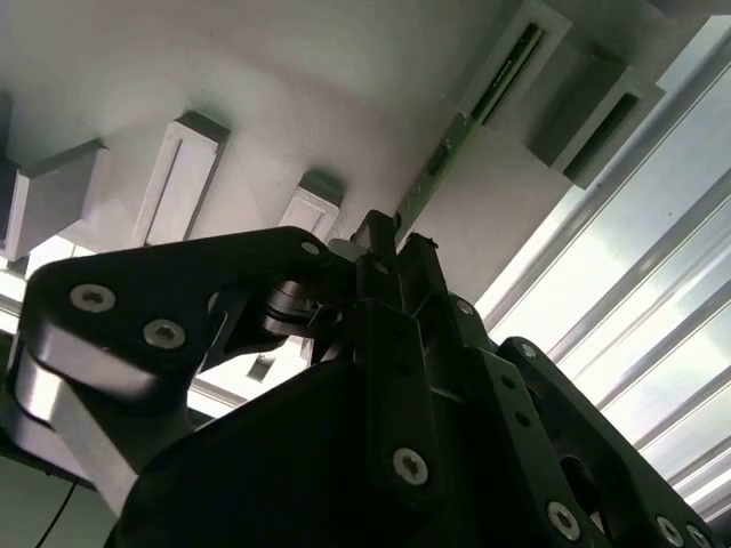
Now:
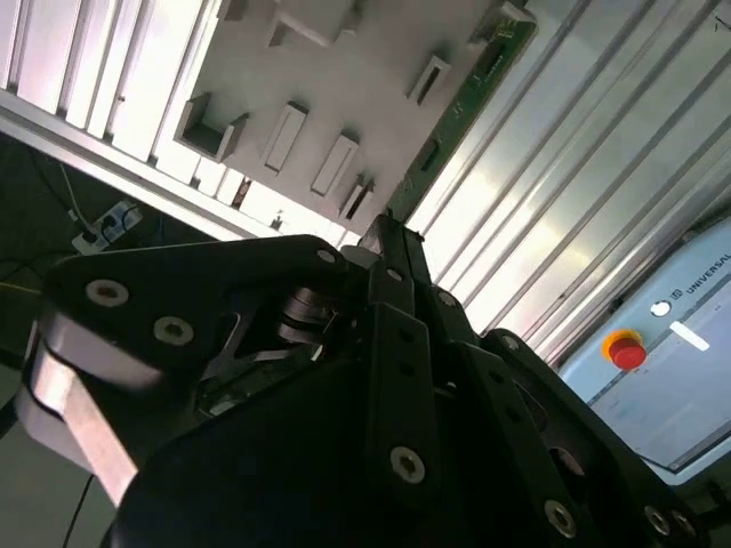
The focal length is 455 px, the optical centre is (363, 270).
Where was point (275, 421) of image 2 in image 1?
on the gripper
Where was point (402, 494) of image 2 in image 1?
on the gripper
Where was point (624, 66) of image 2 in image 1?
out of view
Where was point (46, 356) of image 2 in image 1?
on the gripper
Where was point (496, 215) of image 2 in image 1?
[607, 327]
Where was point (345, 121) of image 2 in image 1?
[308, 153]
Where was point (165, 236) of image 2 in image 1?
hidden
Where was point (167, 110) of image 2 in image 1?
out of view
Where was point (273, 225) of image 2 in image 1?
hidden
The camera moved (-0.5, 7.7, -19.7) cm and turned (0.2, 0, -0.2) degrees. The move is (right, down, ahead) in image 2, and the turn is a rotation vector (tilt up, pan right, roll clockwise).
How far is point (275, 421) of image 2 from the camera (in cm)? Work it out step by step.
Same point in image 1: it moves with the camera, so can't triangulate
Estimated depth ≈ 7.0 cm
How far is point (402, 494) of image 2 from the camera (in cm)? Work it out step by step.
Same point in image 1: it moves with the camera, so can't triangulate
Estimated depth ≈ 6.0 cm
